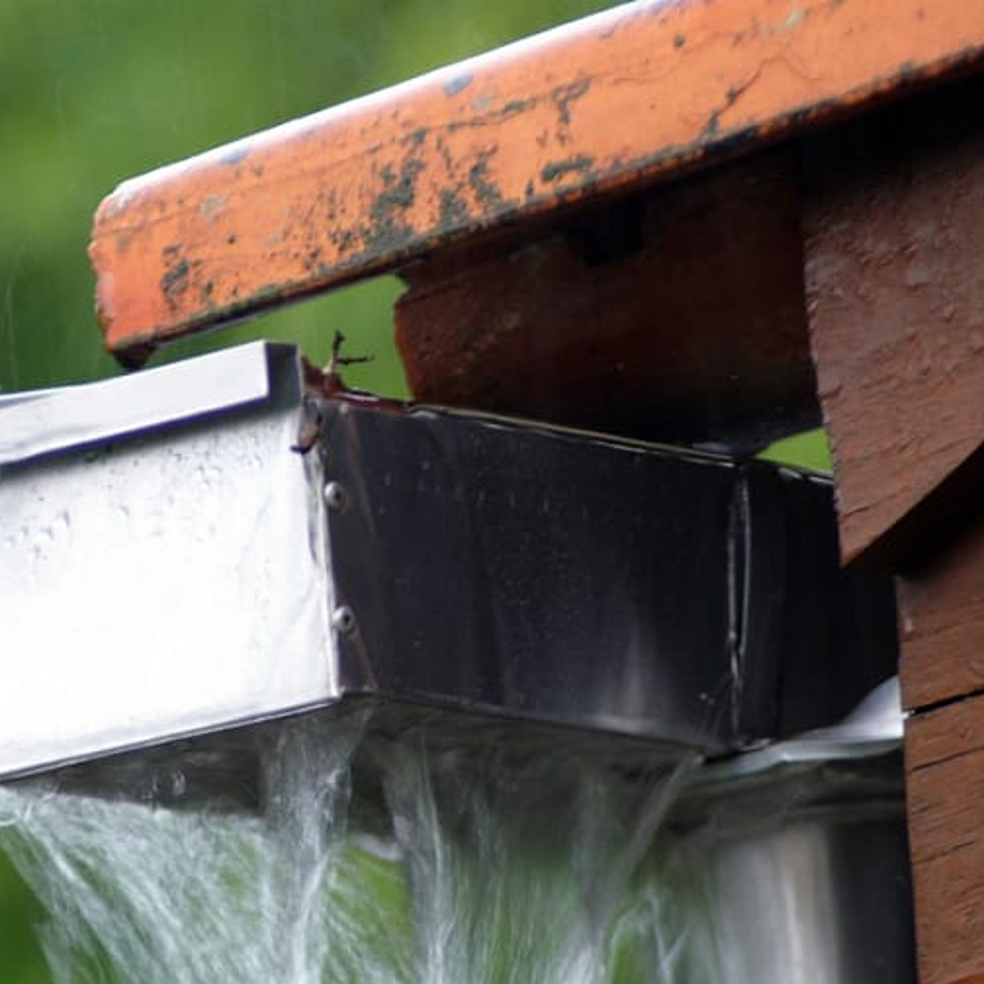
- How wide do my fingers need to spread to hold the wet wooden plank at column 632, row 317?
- 0.3 ft
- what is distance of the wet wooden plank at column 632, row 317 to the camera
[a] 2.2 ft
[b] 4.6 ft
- [b]
